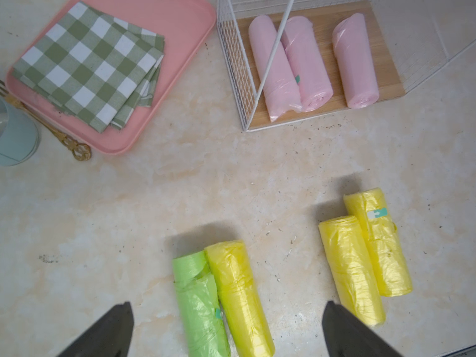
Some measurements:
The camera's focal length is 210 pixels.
1. Robot, how far up or down in your own frame do you need to shift to line up with the gold fork seen at x=28, y=107?
Up 52 millimetres
2. Would the gold fork seen at x=28, y=107 remain out ahead of the end effector after it moves 360 millimetres forward?
No
3. Tell me whether the gold fork seen at x=28, y=107 is left or right of the end effector.
Left
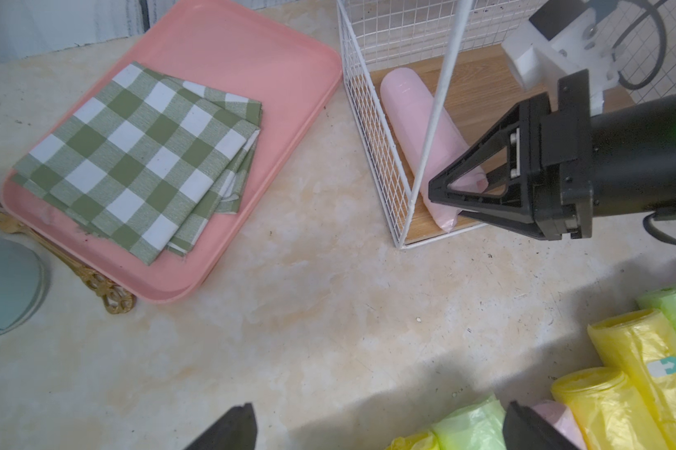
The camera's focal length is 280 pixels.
4. Robot, how far up or down in your own frame do you need to shift to line up with the pink roll?
Up 88 millimetres
5. Would the pink roll remain out ahead of the end effector after it moves 100 millimetres forward?
Yes
6. Tell me whether the arrow sticker is left or right of the end effector.
Right
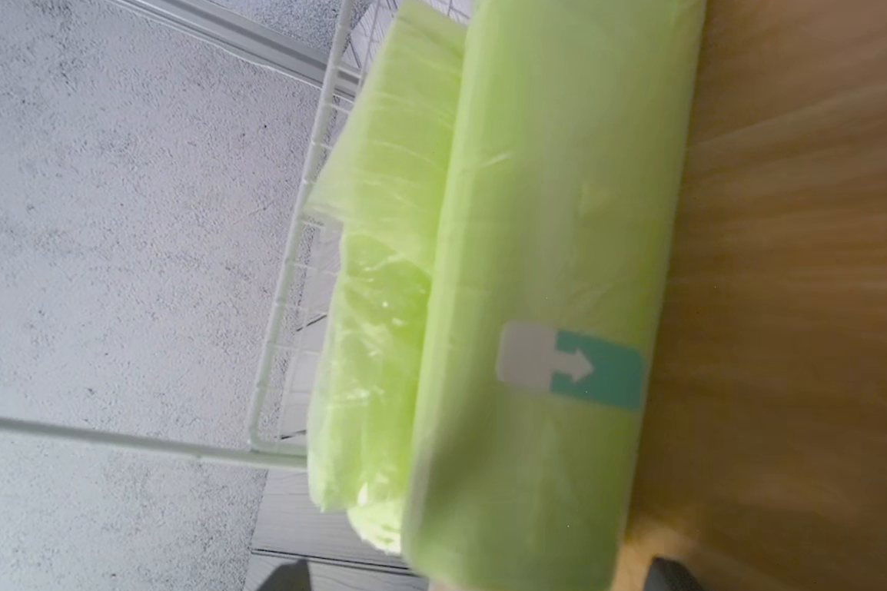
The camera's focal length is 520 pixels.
7. Robot, how far up or down in your own frame do you need to shift to line up with the stickered green roll seen at x=560, y=237?
Up 53 millimetres
8. Would the stickered green roll seen at x=560, y=237 remain out ahead of the end effector after it moves 37 millimetres forward?
No
9. Tell me whether the stickered green roll seen at x=560, y=237 is left or right of the end effector.
Right
